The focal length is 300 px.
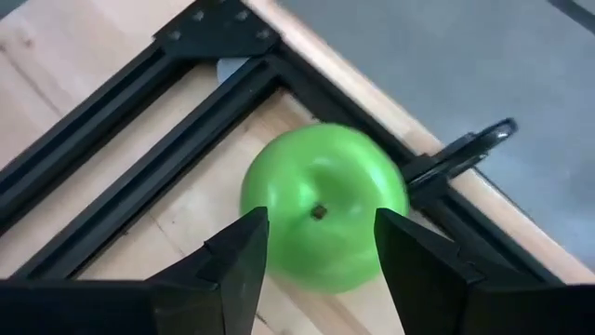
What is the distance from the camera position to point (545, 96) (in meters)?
1.06

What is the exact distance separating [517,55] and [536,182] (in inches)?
18.54

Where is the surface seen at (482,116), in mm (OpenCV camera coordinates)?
(648, -187, 1054)

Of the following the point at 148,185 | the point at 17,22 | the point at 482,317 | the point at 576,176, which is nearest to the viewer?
the point at 482,317

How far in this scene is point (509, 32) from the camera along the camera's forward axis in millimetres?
1099

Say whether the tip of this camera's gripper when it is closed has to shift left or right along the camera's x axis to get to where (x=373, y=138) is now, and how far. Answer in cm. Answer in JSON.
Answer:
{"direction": "right", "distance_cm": 3.7}

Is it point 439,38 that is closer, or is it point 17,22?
point 17,22

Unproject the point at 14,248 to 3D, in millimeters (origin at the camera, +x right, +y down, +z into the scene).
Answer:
(-172, 48, 180)

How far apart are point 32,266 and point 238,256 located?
17.4 centimetres

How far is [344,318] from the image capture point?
0.18m

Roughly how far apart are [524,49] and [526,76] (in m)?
0.10

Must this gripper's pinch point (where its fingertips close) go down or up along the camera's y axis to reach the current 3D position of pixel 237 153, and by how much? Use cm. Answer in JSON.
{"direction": "up", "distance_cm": 3.0}

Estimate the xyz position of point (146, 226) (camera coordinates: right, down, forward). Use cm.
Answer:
(-9.7, 3.6, 18.9)

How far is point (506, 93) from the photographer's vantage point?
3.509 ft

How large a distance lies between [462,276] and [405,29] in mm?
1240

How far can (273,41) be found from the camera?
194mm

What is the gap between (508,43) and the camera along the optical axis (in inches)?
43.11

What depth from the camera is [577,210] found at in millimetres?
978

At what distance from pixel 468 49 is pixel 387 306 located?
47.44 inches

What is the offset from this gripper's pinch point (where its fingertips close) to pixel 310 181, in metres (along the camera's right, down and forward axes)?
(-0.006, -0.014, 0.018)

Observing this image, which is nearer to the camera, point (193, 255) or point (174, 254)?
point (193, 255)

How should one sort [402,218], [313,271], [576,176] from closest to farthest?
[402,218], [313,271], [576,176]

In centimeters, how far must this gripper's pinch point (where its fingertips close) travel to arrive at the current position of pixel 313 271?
2.4

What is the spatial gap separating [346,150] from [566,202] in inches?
47.95

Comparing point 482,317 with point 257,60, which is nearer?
point 482,317

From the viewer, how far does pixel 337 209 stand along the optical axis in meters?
0.12

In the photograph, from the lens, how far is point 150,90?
19.8 centimetres
